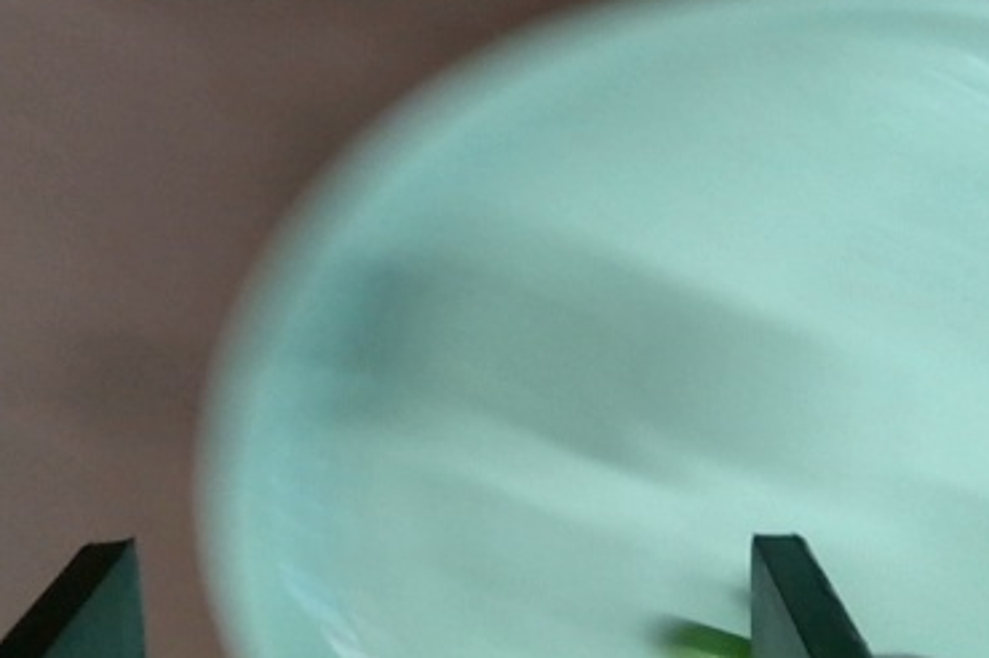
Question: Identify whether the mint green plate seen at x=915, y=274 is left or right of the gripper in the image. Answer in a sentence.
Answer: Relative to my fingers, the mint green plate is on my right.

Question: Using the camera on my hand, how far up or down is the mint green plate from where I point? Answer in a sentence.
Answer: Seen from the wrist camera, the mint green plate sits off the gripper axis vertically, at 42mm up.

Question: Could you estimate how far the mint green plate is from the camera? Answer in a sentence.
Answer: The scene depth at the mint green plate is 172mm.

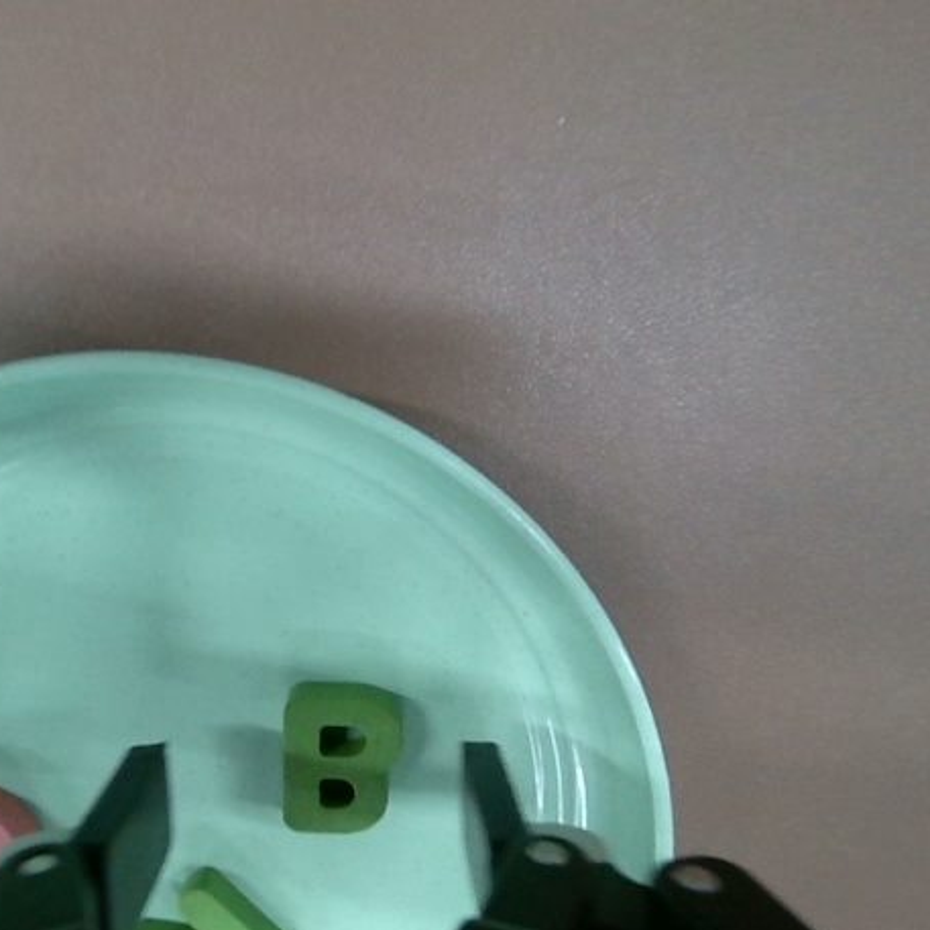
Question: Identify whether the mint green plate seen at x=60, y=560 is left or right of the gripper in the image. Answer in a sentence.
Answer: Relative to my fingers, the mint green plate is on my left.

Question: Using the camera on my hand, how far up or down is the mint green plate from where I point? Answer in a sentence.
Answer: Seen from the wrist camera, the mint green plate sits off the gripper axis vertically, at 46mm up.

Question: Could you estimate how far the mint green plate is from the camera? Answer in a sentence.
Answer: The scene depth at the mint green plate is 161mm.

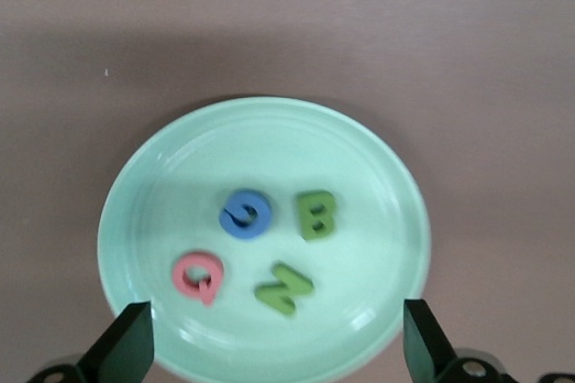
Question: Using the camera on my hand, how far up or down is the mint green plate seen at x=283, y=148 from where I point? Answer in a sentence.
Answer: Seen from the wrist camera, the mint green plate sits off the gripper axis vertically, at 52mm up.

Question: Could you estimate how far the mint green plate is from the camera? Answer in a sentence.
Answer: The scene depth at the mint green plate is 254mm.

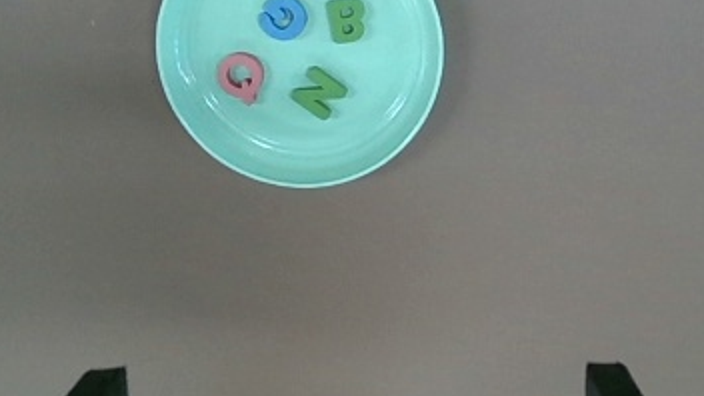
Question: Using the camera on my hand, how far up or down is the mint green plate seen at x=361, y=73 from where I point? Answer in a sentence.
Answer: Seen from the wrist camera, the mint green plate sits off the gripper axis vertically, at 31mm up.

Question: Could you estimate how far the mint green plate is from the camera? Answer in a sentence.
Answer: The scene depth at the mint green plate is 558mm.

